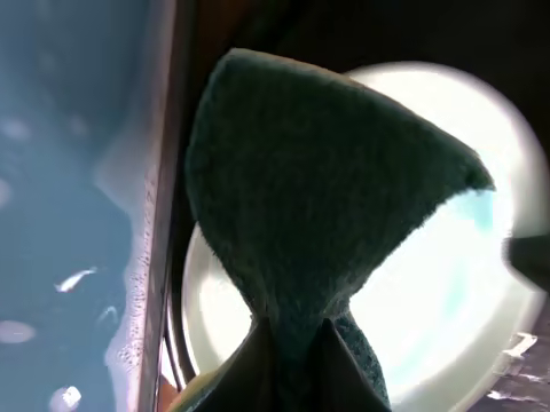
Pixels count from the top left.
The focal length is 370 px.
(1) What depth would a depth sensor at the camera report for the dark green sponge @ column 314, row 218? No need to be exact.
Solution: 89 mm.
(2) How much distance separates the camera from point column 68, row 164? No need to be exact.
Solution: 137 mm.
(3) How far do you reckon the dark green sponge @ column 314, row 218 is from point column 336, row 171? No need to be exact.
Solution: 12 mm.
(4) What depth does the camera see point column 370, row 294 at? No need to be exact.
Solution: 188 mm.
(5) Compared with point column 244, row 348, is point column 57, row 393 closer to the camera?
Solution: No.
